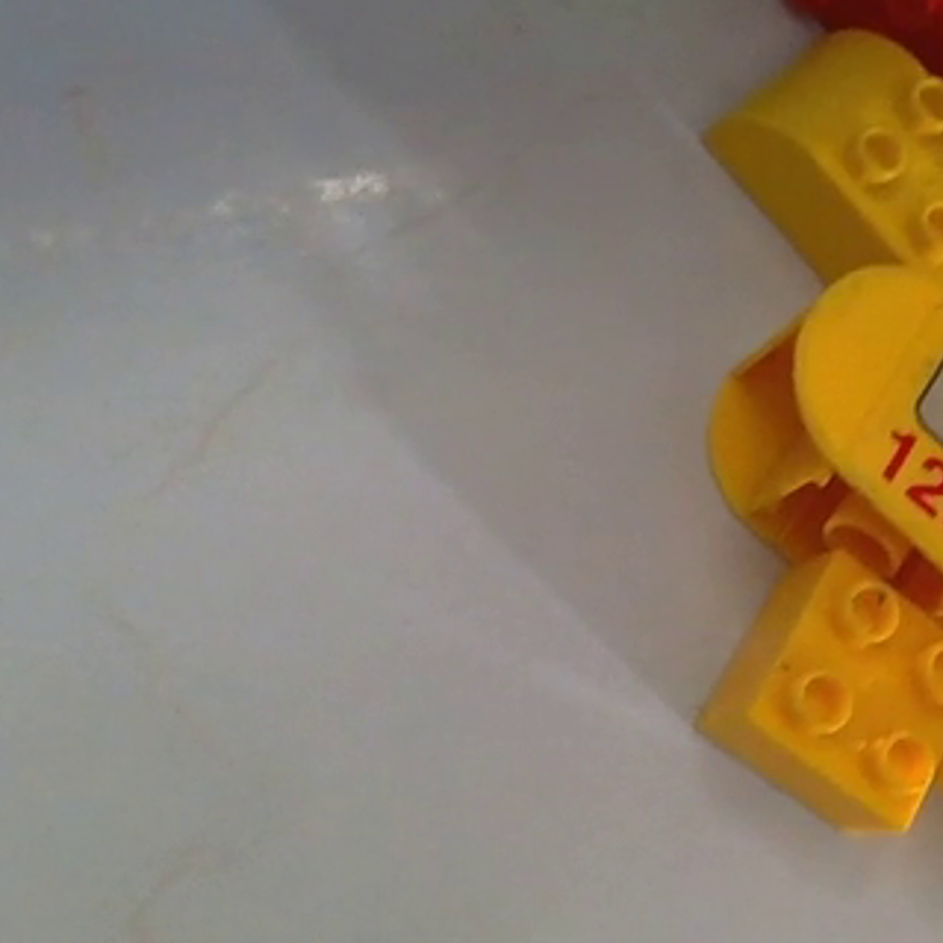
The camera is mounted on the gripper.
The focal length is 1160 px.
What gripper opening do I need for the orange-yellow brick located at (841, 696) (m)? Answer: 0.034 m
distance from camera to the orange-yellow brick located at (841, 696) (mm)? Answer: 169 mm
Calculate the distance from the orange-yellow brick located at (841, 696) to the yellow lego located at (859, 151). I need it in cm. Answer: 8.9 cm
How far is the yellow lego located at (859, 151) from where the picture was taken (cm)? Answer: 18.7 cm
